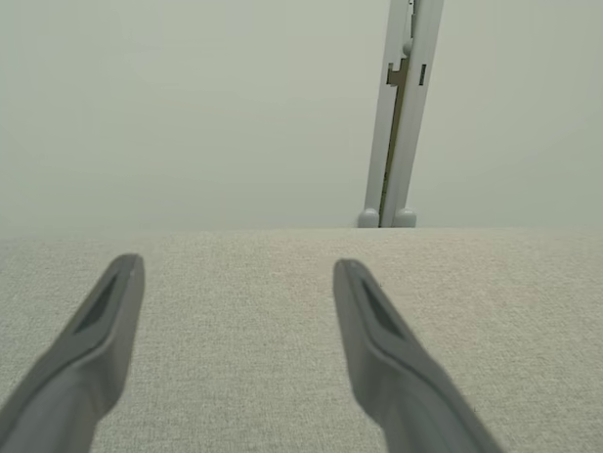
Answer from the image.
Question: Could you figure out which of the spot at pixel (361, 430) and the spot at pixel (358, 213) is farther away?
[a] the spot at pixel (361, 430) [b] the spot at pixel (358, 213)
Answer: b

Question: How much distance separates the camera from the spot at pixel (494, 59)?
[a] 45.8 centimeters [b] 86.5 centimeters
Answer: b

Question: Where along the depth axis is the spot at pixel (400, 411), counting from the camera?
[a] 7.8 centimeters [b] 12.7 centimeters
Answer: a

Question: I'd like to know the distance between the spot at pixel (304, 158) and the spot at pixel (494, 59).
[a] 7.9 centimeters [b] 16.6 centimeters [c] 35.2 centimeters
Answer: c

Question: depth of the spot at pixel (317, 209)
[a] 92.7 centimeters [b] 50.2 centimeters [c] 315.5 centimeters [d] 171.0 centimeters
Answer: a

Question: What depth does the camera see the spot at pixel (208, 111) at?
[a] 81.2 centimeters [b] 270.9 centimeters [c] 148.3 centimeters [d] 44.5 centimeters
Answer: a

